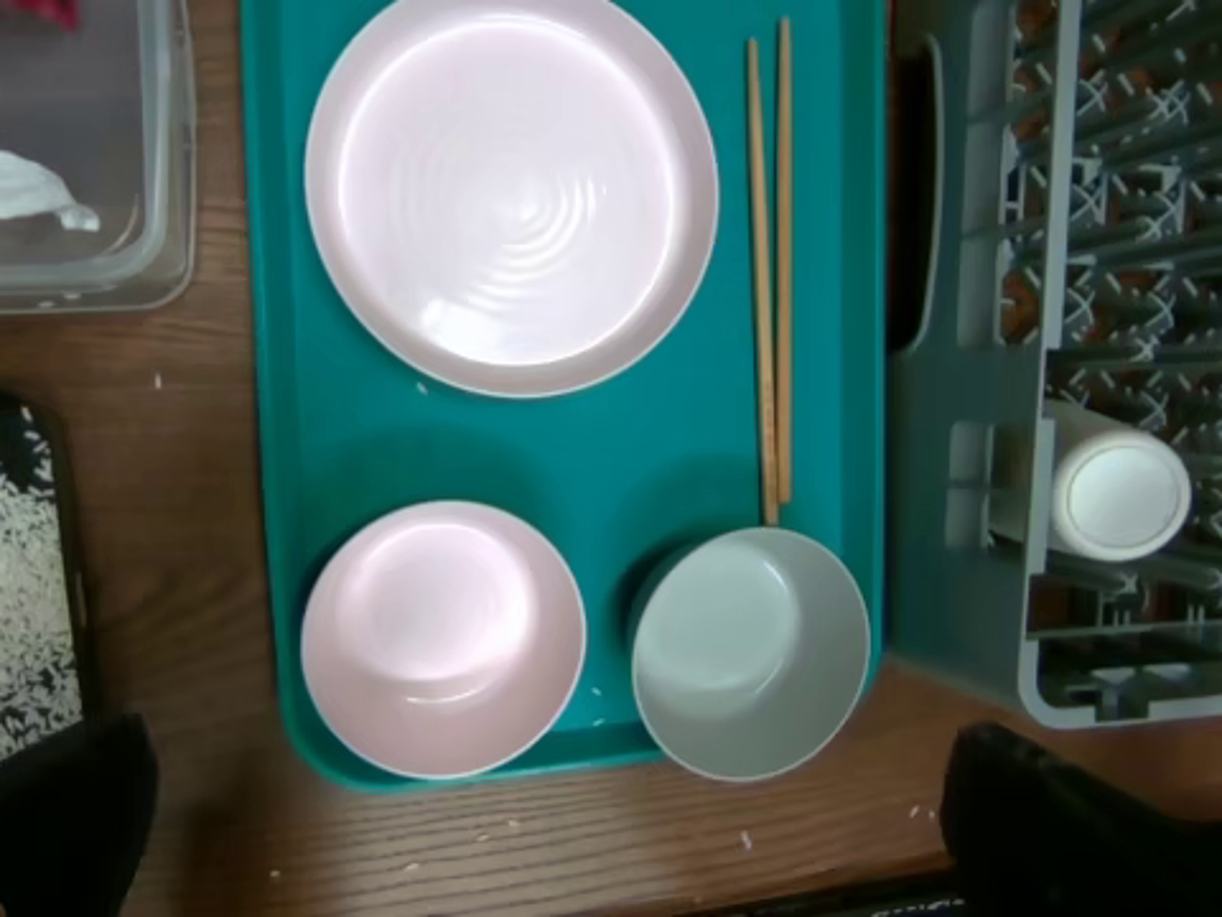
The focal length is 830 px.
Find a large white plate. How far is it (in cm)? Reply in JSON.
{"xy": [512, 187], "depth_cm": 38.1}
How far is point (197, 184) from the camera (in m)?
0.357
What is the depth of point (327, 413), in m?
0.374
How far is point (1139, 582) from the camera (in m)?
0.454
